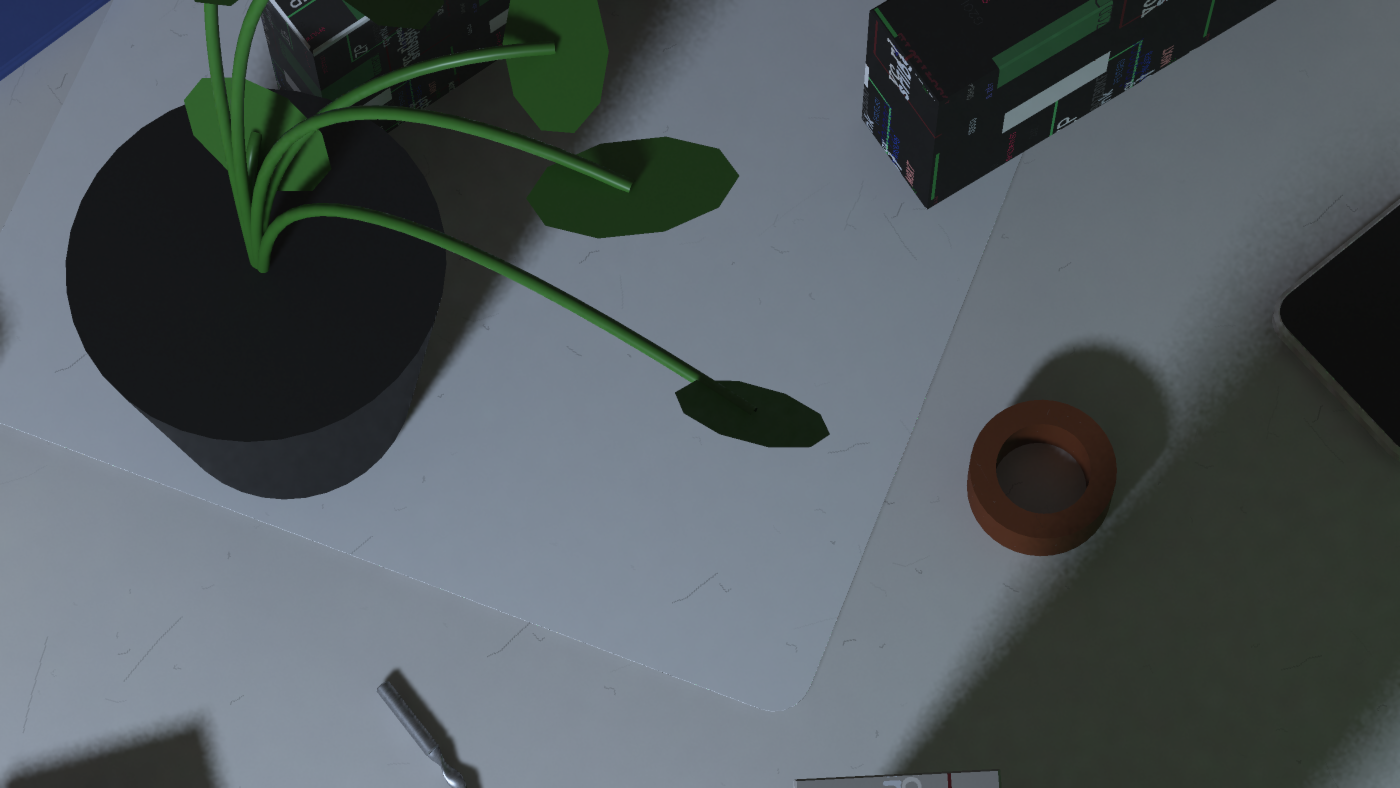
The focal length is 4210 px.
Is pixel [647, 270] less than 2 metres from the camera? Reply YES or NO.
YES
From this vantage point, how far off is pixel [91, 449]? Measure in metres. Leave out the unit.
1.44
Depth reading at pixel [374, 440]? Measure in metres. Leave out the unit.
1.40
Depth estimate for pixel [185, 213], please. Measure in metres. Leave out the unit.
1.35
